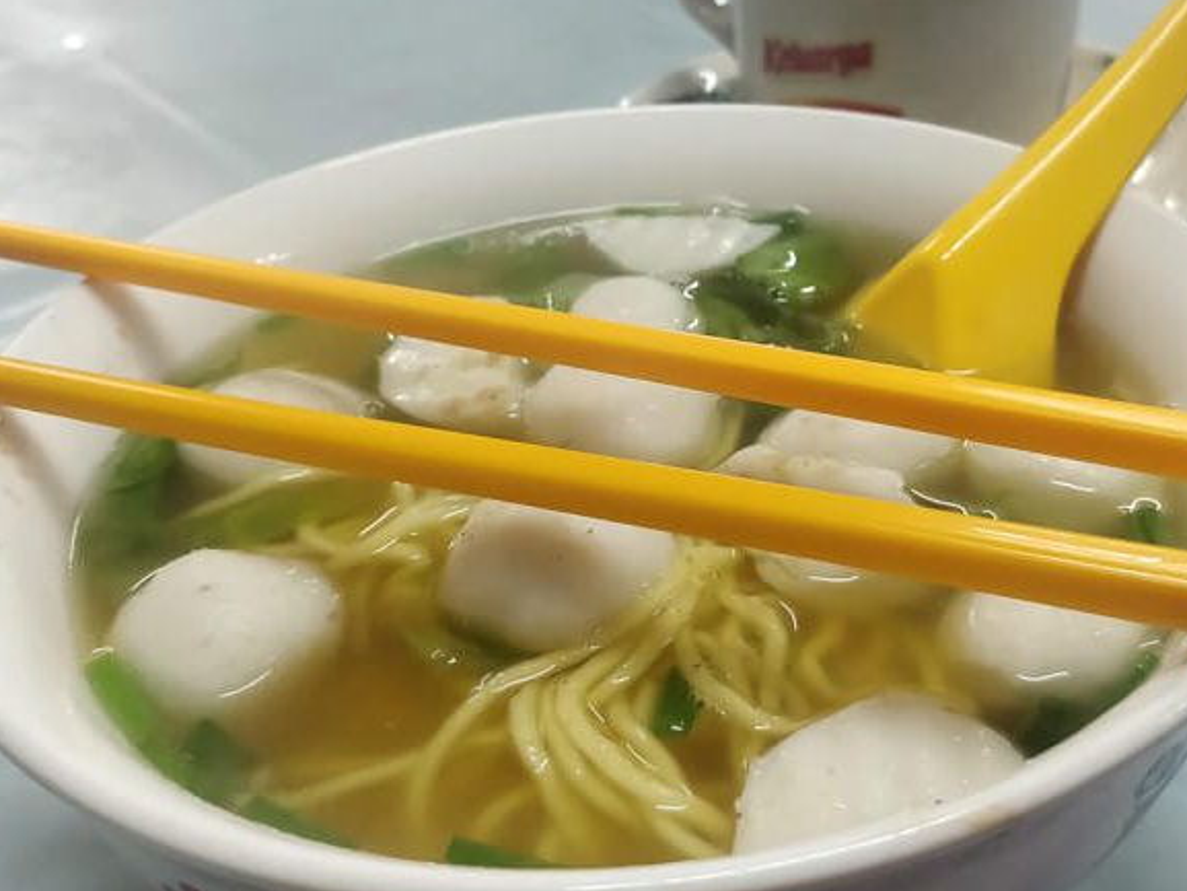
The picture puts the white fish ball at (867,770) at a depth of 27 centimeters.
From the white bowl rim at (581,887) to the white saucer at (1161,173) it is 30 centimeters.
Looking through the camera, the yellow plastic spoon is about 34 centimeters away.
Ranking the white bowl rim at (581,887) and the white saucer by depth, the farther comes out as the white saucer.
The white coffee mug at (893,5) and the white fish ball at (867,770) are 22 centimeters apart.
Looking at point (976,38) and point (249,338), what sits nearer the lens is point (249,338).
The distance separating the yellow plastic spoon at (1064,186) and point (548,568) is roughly 11 centimeters.
